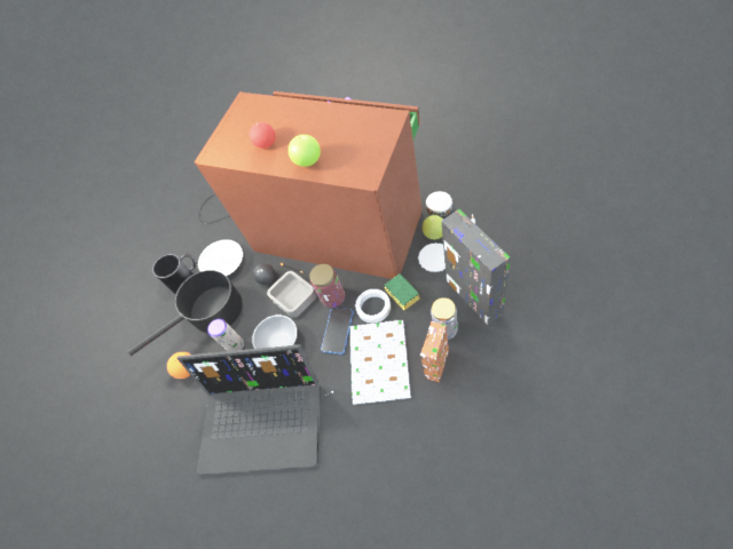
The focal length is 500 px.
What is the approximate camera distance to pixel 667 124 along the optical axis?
1651 mm

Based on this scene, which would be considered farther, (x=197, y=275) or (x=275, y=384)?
(x=197, y=275)

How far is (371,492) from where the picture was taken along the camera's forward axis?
122.7 centimetres

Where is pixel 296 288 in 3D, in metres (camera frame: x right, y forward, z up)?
(-0.218, 1.569, -0.044)

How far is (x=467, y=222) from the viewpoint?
4.003 feet

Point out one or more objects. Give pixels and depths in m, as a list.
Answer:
- jar (326,285): 1.404 m
- phone (337,331): 1.462 m
- pot (199,304): 1.600 m
- mug (168,267): 1.629 m

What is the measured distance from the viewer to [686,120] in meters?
1.64

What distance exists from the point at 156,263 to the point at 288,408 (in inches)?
24.73

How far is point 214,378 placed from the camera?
135.3 cm

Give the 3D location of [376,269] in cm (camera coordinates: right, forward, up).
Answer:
(3.0, 150.7, 1.6)

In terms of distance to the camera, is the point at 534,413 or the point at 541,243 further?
the point at 541,243

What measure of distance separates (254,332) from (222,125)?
0.58 m

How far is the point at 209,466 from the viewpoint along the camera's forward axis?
1.32 metres

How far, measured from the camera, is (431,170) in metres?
1.73

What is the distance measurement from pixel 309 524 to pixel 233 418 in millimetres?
351

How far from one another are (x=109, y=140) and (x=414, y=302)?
4.883 feet

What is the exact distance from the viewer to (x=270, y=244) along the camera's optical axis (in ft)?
5.22

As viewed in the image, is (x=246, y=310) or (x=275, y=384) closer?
(x=275, y=384)
